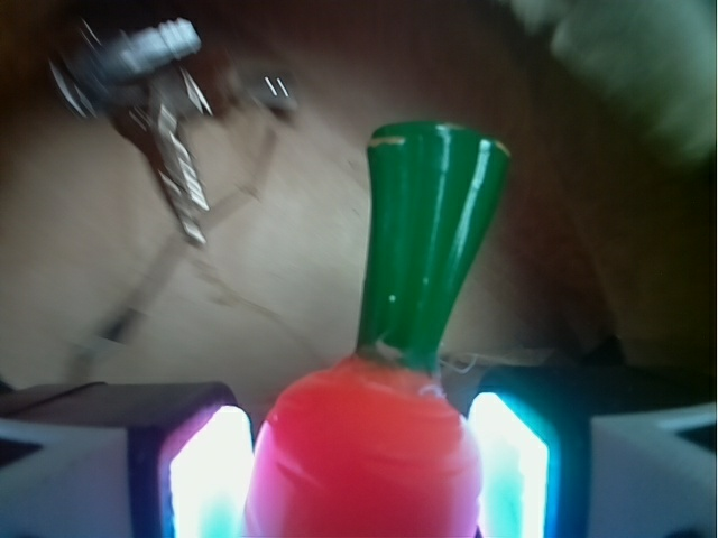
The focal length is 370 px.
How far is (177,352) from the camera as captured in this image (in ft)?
0.452

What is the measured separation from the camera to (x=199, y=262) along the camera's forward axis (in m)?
0.136

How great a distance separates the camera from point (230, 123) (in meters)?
0.134

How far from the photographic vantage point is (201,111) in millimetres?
134

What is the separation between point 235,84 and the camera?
0.134 m

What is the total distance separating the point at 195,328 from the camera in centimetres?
13.8

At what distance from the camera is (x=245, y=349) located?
0.139 metres

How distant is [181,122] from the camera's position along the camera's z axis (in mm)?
133
